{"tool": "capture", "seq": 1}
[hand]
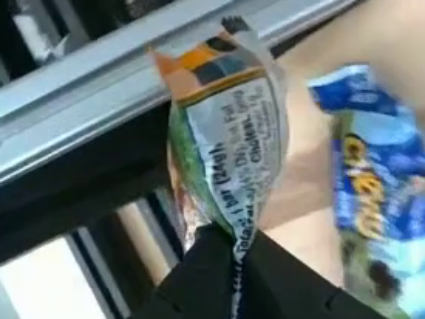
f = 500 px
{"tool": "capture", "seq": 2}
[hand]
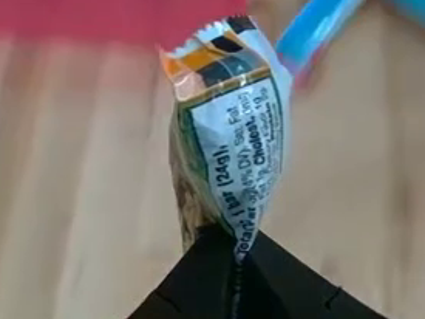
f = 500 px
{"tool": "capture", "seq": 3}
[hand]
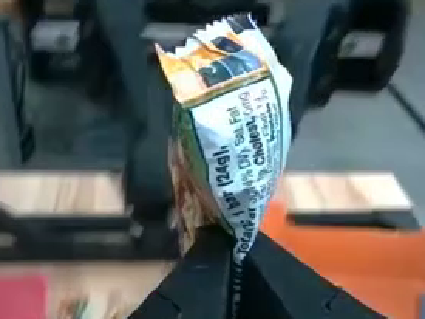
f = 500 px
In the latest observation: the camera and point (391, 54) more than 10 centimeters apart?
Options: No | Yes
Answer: Yes
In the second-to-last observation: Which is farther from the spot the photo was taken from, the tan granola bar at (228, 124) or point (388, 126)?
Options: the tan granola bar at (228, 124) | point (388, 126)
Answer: point (388, 126)
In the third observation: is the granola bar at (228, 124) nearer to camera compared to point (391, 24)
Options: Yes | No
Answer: Yes
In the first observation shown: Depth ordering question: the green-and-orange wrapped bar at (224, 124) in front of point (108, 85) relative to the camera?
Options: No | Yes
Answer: Yes
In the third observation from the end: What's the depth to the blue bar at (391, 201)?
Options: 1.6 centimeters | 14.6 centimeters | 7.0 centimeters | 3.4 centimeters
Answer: 14.6 centimeters
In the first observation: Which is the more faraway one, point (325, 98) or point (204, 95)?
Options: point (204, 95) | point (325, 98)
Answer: point (325, 98)
